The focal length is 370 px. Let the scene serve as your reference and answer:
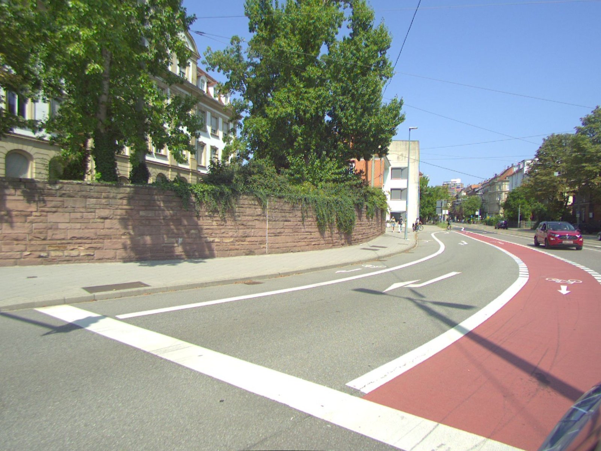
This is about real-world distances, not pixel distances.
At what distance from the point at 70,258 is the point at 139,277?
332 centimetres

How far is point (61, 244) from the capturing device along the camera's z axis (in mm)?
10396

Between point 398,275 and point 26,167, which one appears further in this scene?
point 26,167

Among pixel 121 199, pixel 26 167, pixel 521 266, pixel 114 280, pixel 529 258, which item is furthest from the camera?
pixel 26 167

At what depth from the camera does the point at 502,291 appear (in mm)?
8456

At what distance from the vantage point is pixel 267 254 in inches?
577

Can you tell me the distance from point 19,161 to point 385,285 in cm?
2693

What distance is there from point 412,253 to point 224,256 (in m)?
9.68

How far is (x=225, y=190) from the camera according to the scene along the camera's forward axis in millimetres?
13298

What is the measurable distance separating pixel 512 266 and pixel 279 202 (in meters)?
8.79

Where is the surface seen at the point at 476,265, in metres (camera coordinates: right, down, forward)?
(6.29, 1.37, 13.68)

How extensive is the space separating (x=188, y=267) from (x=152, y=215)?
2415 mm

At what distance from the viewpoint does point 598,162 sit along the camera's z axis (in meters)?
46.0

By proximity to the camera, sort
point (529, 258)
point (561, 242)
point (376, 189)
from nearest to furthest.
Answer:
point (529, 258) < point (561, 242) < point (376, 189)

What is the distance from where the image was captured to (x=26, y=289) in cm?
716

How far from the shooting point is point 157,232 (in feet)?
39.1

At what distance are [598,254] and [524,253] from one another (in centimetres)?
355

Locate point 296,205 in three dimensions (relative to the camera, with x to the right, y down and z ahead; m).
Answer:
(-0.18, -0.83, 16.14)

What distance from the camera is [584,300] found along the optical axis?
7.55 metres

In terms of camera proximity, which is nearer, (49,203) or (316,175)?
(49,203)

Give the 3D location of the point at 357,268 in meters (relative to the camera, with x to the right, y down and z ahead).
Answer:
(1.85, 1.36, 12.32)

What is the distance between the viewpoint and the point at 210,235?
13.2m

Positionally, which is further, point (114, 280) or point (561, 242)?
point (561, 242)
